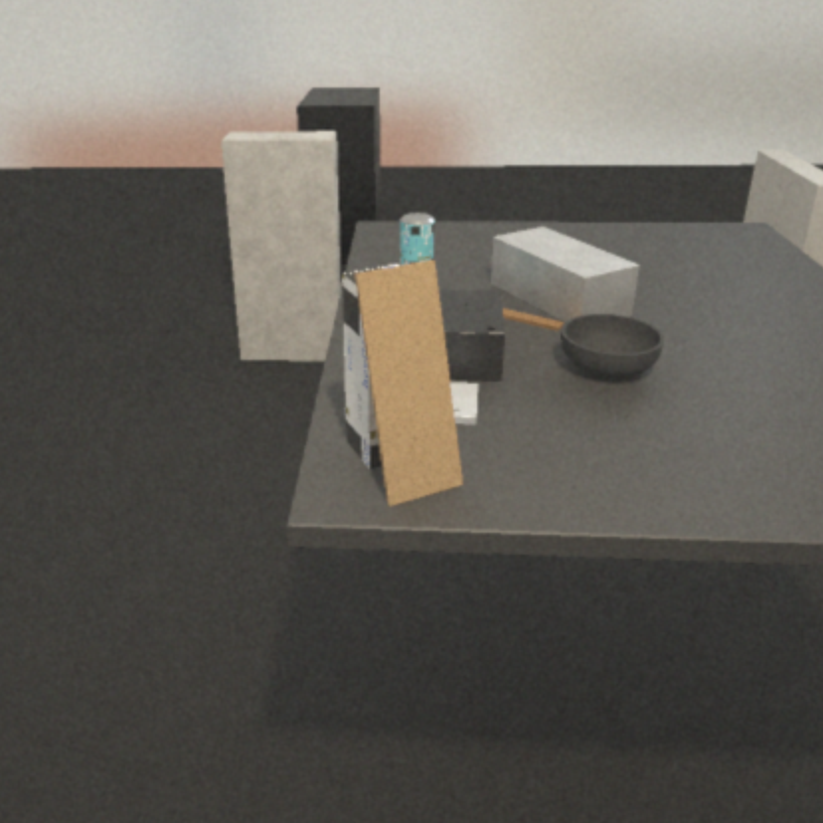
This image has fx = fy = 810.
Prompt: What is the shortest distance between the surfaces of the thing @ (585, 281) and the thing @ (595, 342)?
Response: About 5.7 centimetres.

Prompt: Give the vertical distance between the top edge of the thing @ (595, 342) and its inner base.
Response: About 4.7 centimetres.

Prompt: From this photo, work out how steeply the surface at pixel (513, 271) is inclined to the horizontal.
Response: About 90°.

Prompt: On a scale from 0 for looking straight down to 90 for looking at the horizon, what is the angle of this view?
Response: About 60°.

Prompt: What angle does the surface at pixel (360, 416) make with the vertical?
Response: About 0°.

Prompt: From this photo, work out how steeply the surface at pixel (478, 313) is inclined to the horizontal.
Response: About 0°.

